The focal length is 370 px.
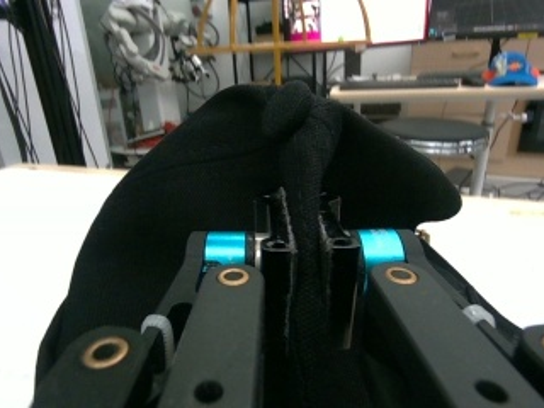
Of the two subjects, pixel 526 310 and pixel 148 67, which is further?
pixel 148 67

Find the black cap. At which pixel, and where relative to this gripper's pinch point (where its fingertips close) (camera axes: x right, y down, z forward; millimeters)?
(269,170), offset (-5, -17, 9)

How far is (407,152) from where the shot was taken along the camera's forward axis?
0.134 metres

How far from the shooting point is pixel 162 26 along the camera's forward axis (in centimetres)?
277.3

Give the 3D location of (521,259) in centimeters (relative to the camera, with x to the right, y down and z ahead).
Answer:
(21.2, 4.7, 32.3)

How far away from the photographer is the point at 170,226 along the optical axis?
0.424 ft

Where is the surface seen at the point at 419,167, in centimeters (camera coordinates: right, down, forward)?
(5.3, -1.3, 13.7)

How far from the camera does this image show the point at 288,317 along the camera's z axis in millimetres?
85

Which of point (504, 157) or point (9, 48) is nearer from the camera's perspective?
point (9, 48)

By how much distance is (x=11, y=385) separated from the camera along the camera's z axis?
21.2 centimetres

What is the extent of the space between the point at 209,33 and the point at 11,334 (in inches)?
138.26

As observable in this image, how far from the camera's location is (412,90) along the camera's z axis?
4.547 feet

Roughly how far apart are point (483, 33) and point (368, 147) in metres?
1.790

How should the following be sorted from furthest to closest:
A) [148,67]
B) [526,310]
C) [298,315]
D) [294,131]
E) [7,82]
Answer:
[148,67], [7,82], [526,310], [294,131], [298,315]

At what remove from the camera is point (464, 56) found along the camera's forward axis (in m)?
2.177

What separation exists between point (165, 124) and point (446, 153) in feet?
8.028

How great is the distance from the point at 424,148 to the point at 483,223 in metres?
0.693

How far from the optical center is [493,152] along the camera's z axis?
234.6cm
